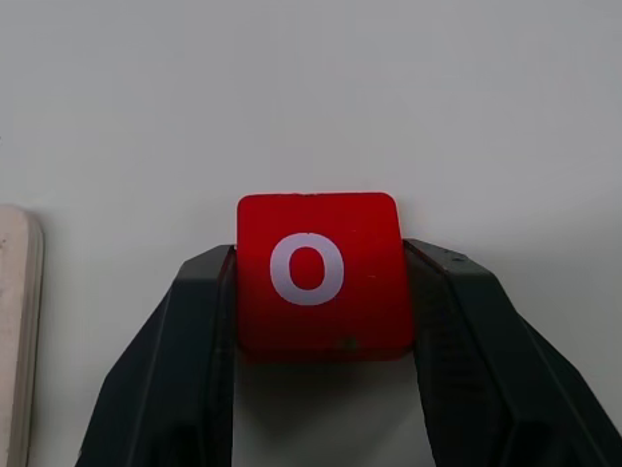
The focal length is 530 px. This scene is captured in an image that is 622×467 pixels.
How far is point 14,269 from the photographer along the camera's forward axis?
0.333 ft

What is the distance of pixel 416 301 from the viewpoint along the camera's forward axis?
89 millimetres

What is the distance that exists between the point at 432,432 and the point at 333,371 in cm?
2.6

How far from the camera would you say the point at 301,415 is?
0.099 metres

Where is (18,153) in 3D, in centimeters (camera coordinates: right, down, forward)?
(-7.1, -1.9, 12.1)

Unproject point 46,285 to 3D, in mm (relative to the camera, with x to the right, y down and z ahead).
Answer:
(-56, 11, 108)

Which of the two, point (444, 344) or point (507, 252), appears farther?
point (507, 252)

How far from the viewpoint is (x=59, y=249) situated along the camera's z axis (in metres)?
0.111

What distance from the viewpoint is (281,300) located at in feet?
0.297

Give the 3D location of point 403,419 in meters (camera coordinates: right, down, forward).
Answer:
(0.017, 0.034, 0.099)

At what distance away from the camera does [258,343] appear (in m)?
0.088

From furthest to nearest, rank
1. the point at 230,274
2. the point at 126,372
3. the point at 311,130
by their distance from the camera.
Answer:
the point at 311,130, the point at 230,274, the point at 126,372

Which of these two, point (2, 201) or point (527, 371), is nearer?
point (527, 371)

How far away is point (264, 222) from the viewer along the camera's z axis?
9.6 centimetres

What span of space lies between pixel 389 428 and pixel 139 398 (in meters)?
0.053

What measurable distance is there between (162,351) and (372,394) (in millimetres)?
50

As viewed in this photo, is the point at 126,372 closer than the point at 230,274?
Yes

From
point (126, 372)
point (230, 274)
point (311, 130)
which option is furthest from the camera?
point (311, 130)

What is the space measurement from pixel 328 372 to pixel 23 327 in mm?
59

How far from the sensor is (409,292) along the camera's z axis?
9.2cm

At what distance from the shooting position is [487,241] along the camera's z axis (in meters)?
0.116
